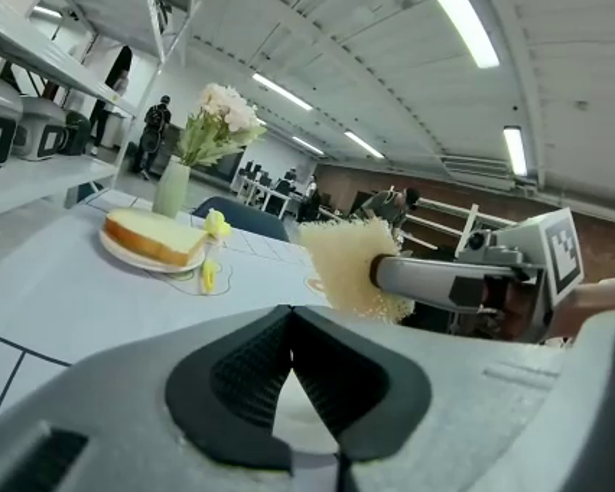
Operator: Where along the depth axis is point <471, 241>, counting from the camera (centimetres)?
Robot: Roughly 19.4 cm
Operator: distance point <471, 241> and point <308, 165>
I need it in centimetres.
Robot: Roughly 495.0 cm
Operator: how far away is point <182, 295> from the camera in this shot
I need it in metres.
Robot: Roughly 0.234 m
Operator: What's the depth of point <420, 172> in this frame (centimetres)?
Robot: Roughly 437.2 cm
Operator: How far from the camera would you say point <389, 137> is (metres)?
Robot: Roughly 4.140 m
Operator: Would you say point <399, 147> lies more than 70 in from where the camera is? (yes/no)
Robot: Yes
